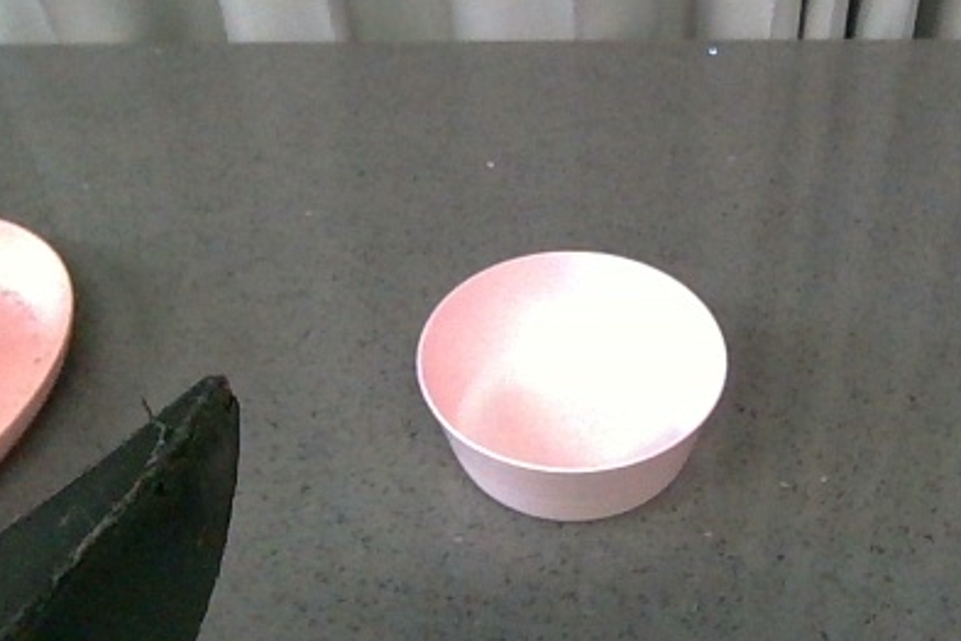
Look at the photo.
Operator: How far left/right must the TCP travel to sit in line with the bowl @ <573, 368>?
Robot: left: 3 mm
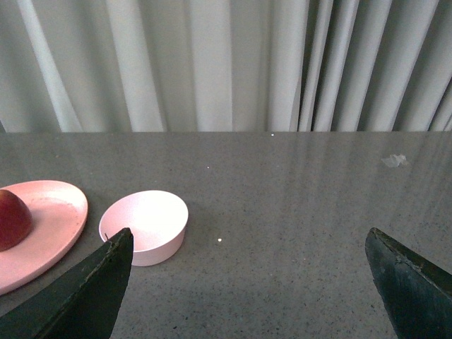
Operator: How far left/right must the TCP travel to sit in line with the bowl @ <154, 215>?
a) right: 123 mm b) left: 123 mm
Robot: b
